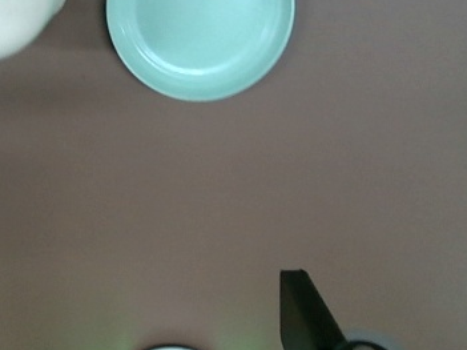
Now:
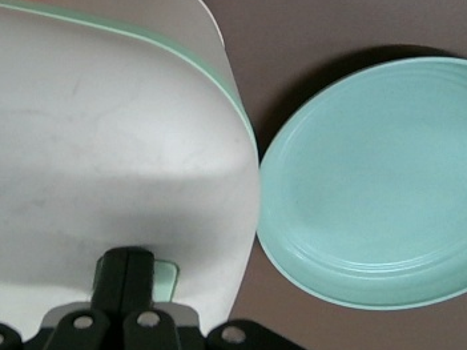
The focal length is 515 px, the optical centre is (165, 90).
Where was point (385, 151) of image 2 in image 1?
out of view
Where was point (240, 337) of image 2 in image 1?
on the gripper
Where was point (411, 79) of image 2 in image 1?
out of view
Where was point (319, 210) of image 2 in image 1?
[156, 34]
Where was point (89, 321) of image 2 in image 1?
on the gripper
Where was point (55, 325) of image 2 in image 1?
on the gripper
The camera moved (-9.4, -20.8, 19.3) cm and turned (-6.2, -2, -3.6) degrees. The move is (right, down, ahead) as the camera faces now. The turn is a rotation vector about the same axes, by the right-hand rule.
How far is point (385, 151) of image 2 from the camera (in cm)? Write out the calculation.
Same point in image 1: out of view, so can't triangulate
Estimated depth ≈ 34.1 cm
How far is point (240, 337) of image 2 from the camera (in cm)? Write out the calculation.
Same point in image 1: it moves with the camera, so can't triangulate
Estimated depth ≈ 9.9 cm
